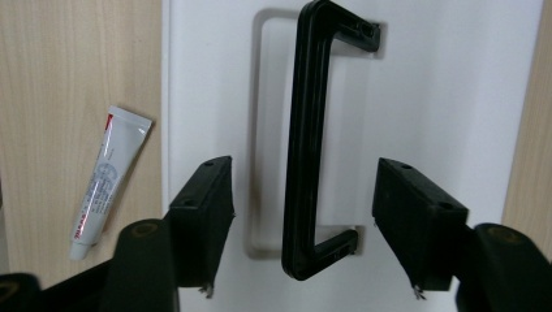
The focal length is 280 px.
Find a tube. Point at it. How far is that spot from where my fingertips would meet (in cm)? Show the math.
Where the fingertips would meet: at (298, 172), depth ~ 11.2 cm
Tube: at (107, 182), depth ~ 23.7 cm
Ahead = object depth - fingertip depth = 23.7 - 11.2 = 12.5 cm
Right of the fingertips ~ -15.1 cm
Down from the fingertips ~ 1.6 cm
Distance = sqrt(ahead**2 + right**2 + down**2) = sqrt(12.5**2 + (-15.1)**2 + 1.6**2) = 19.7 cm
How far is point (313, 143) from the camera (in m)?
0.088
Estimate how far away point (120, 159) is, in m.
0.241
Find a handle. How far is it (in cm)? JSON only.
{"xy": [306, 142], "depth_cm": 8.9}
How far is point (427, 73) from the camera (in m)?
0.136
